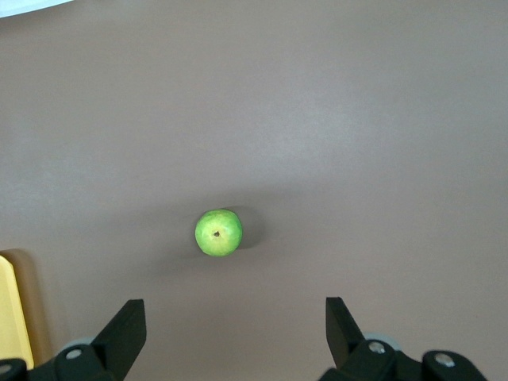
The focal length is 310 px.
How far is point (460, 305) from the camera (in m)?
0.551
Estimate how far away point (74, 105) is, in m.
0.542
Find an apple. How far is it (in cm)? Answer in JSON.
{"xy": [219, 230], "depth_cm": 48.9}
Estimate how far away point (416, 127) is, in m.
0.525
